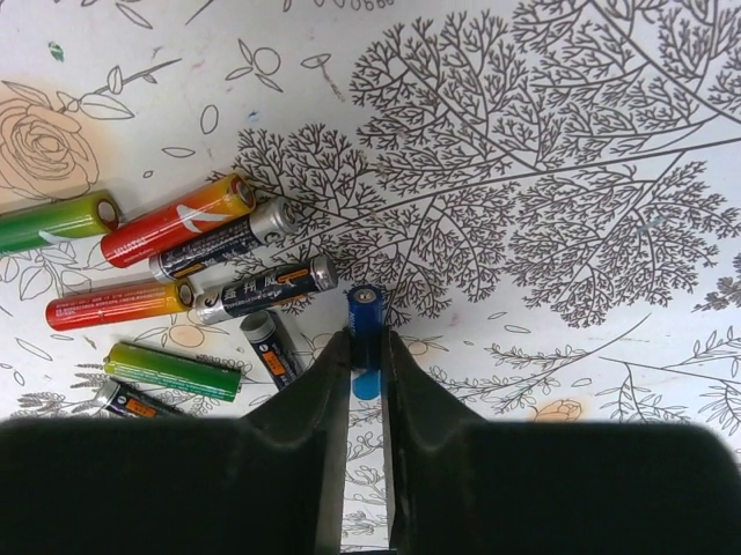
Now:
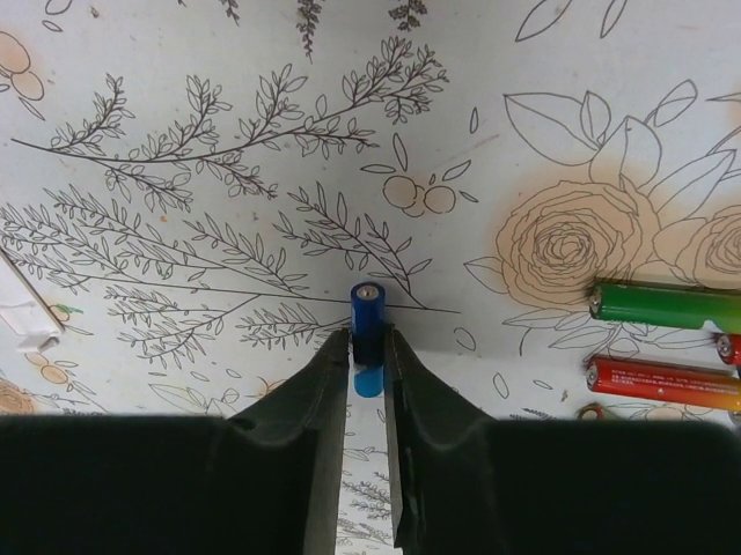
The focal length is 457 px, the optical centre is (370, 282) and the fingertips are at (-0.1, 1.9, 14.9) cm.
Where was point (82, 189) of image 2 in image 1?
out of view
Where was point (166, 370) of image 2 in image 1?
out of view
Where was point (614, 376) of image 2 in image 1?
[57, 311]
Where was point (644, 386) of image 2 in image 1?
[85, 312]
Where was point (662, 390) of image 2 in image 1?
[102, 311]
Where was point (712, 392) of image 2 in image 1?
[142, 299]
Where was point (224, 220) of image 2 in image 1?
out of view
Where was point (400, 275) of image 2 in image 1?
out of view
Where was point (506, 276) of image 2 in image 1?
out of view
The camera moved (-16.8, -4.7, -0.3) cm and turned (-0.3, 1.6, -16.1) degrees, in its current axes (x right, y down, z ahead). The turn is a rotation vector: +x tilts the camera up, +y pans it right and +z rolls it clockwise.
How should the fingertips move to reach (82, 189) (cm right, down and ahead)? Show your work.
In image 1: out of view, so can't triangulate
Depth by eye ≈ 13.5 cm
Right of the camera = (x - centre x) · depth / focal length = (82 - 370) · 13.5 / 457 = -8.5 cm
Down from the camera = (y - centre y) · depth / focal length = (189 - 282) · 13.5 / 457 = -2.7 cm
From the fingertips = (right, down, depth) - fingertips = (-8.5, -2.7, 13.5) - (-0.1, 1.9, 14.9) = (-8.4, -4.6, -1.4) cm
Between the fingers? no
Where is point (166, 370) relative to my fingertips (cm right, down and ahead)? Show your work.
In image 1: out of view, so can't triangulate
Depth by eye ≈ 18.1 cm
Right of the camera = (x - centre x) · depth / focal length = (166 - 370) · 18.1 / 457 = -8.1 cm
Down from the camera = (y - centre y) · depth / focal length = (370 - 282) · 18.1 / 457 = 3.5 cm
From the fingertips = (right, down, depth) - fingertips = (-8.1, 3.5, 18.1) - (-0.1, 1.9, 14.9) = (-8.0, 1.6, 3.2) cm
Between the fingers? no
